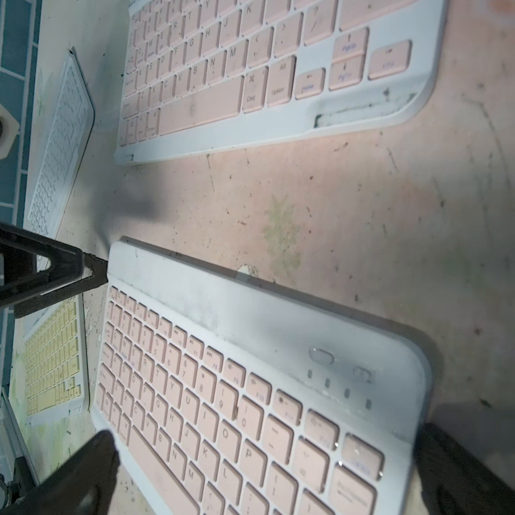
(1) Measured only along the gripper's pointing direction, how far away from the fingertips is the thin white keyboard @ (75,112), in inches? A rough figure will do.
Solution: About 13 in.
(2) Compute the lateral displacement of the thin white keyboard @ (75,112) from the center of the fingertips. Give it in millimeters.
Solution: 220 mm left.
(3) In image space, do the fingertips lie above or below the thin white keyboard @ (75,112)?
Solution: Below.
